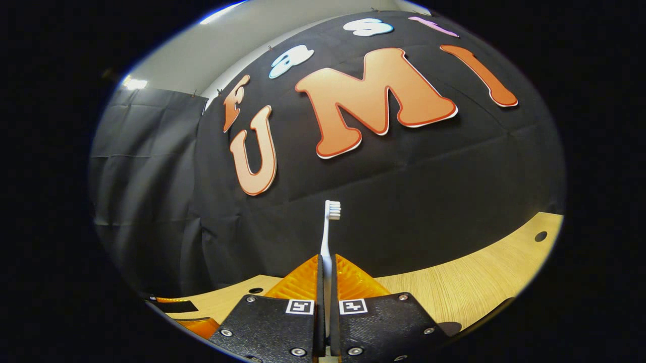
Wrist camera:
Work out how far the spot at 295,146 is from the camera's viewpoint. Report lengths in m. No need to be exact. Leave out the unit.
0.43

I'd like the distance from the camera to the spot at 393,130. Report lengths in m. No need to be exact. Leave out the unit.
0.30

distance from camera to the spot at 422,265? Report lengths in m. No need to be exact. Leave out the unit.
0.30

